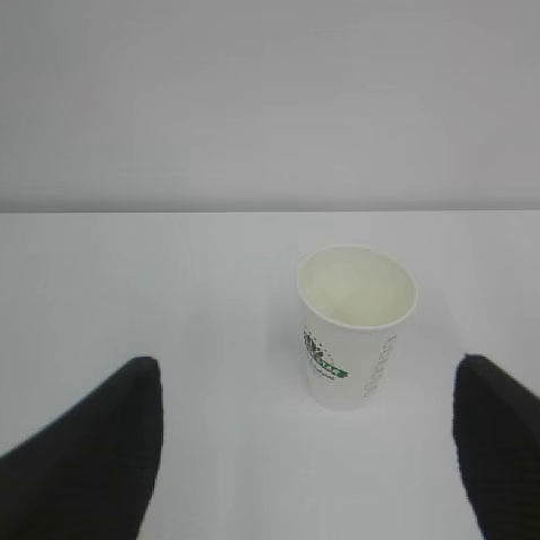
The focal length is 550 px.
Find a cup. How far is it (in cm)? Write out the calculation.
Location: (359, 293)
Edge pixels: (352, 246), (370, 396)
Span in pixels = sqrt((370 - 352)^2 + (396 - 246)^2) = 151 px
True span ≈ 12.1 cm
Depth = focal length * true span / span in pixels = 550 * 12.1 / 151 = 44.1 cm
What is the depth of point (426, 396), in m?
0.46
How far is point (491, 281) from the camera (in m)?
0.56
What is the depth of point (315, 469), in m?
0.41
